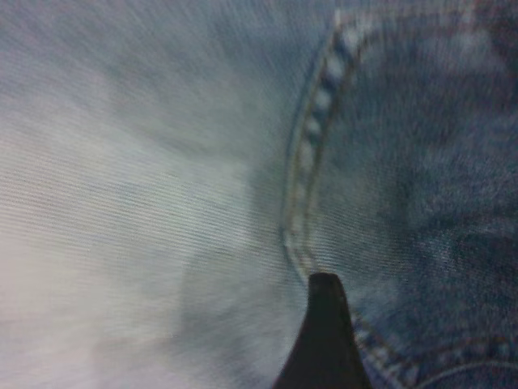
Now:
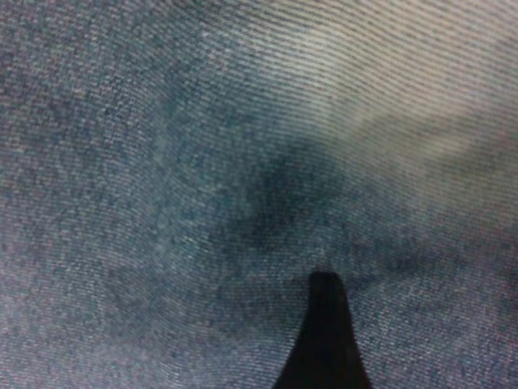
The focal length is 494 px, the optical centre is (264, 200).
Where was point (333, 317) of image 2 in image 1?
on the gripper
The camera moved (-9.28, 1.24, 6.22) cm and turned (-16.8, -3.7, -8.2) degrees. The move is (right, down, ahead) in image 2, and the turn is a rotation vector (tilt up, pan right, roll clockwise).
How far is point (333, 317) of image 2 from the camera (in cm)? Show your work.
Match in image 1: it moves with the camera, so can't triangulate
Depth by eye ≈ 10.3 cm
